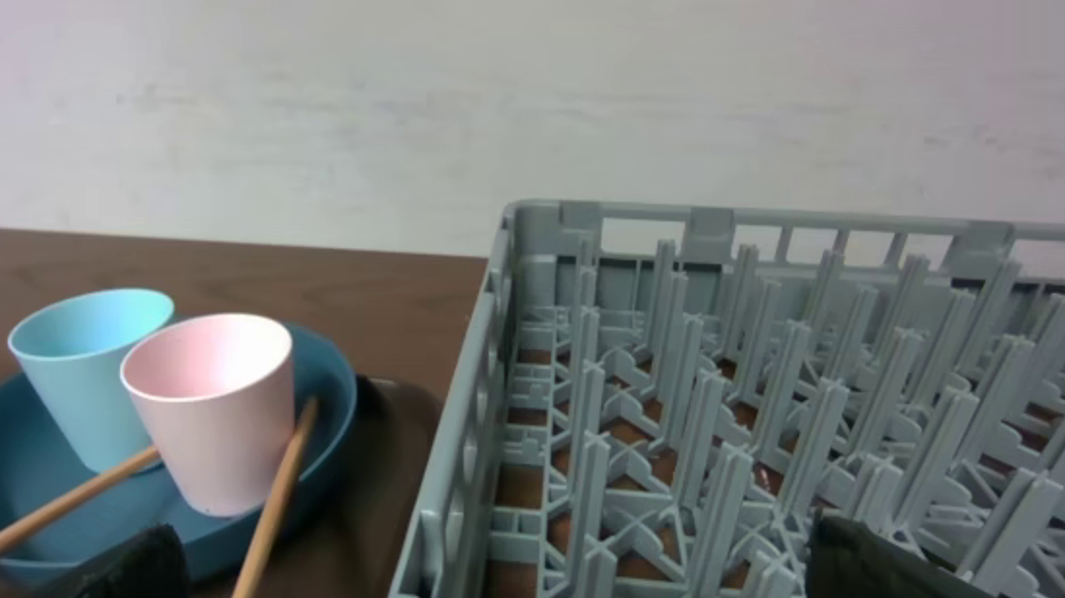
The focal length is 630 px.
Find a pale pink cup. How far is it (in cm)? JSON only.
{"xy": [210, 369], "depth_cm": 32.9}
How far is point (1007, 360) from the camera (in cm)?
32.2
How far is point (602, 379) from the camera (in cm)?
28.5
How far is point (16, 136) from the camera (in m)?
0.633
